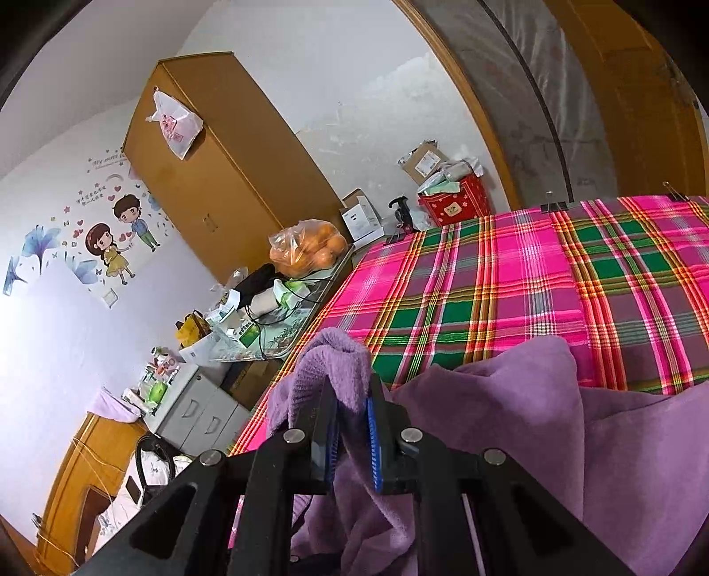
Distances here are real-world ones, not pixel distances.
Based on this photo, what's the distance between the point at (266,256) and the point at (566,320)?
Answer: I'd say 135.8 cm.
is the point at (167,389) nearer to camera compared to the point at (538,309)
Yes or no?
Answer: No
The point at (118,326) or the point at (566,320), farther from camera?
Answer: The point at (118,326) is the more distant one.
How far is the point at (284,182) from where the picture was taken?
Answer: Depth: 126.4 cm.
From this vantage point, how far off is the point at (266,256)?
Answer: Around 135.7 cm.
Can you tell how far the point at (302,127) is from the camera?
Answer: The depth is 133.4 cm.
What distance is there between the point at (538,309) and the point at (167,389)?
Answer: Straight line: 149.4 cm.
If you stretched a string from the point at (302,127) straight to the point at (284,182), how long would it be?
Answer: About 43.9 cm.
